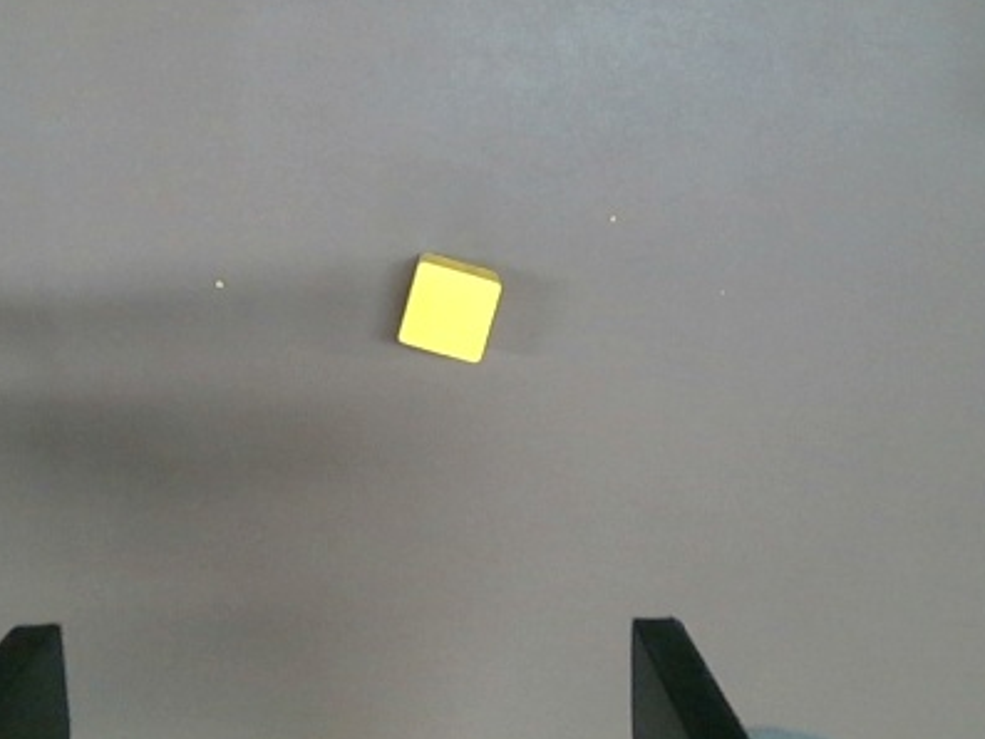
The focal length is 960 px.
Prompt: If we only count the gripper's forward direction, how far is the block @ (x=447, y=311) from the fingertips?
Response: 399 millimeters

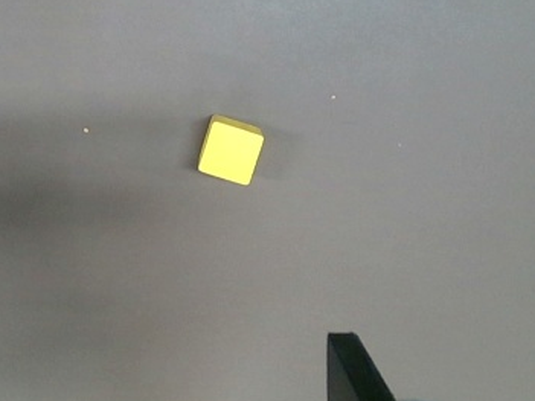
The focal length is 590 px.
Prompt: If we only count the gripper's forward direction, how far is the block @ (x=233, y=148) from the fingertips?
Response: 388 millimeters

